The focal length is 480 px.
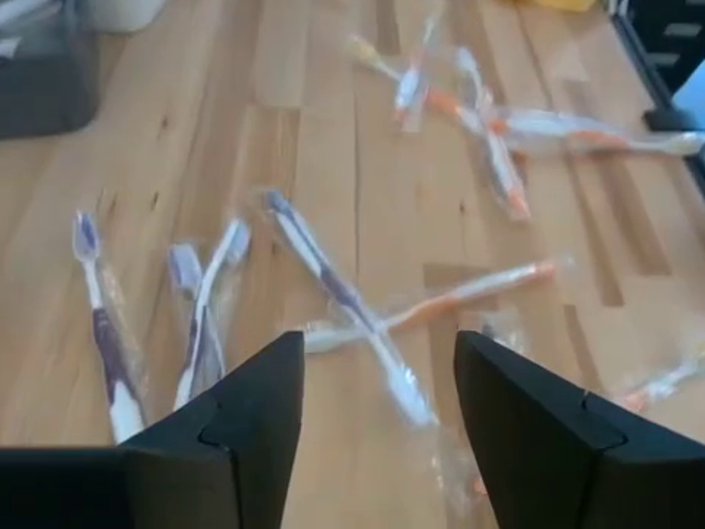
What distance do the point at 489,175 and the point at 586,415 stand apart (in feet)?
1.039

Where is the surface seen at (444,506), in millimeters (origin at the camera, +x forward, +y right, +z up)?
(235, 46, -120)

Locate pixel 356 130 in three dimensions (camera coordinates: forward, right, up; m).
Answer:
(0.377, 0.003, 0.106)

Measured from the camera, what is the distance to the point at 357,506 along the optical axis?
9.09 inches

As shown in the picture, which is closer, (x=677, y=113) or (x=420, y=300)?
(x=420, y=300)

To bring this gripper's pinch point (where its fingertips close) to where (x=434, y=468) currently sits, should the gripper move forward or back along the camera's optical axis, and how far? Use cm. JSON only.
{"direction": "forward", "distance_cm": 13.5}

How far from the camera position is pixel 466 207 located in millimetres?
343

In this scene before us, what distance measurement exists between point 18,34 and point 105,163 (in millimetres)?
124

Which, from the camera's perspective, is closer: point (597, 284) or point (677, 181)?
point (597, 284)

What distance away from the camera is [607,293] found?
1.033 ft

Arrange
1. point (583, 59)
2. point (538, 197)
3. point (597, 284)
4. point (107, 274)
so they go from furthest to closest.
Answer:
point (583, 59) → point (538, 197) → point (597, 284) → point (107, 274)

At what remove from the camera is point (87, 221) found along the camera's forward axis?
0.287m

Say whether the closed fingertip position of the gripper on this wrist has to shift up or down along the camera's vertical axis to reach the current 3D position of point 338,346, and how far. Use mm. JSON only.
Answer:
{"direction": "down", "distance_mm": 27}

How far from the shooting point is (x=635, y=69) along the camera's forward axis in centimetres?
45.9

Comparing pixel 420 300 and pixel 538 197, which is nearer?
pixel 420 300

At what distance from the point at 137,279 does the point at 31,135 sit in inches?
6.00

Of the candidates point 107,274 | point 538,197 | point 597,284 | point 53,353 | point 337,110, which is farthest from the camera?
point 337,110

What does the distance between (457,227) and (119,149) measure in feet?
0.818

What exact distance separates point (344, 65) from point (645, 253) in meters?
0.284

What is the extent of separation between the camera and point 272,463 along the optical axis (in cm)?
7.4

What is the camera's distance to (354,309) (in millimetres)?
282

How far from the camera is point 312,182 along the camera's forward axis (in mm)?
342

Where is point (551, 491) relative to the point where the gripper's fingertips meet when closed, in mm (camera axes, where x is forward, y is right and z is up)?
(-41, 21, -13)

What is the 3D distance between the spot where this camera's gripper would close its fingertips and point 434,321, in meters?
0.187

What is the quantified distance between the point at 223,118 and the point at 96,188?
0.358ft

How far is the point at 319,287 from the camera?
0.295 metres

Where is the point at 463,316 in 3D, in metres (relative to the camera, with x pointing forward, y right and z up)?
(0.294, 0.068, -0.032)
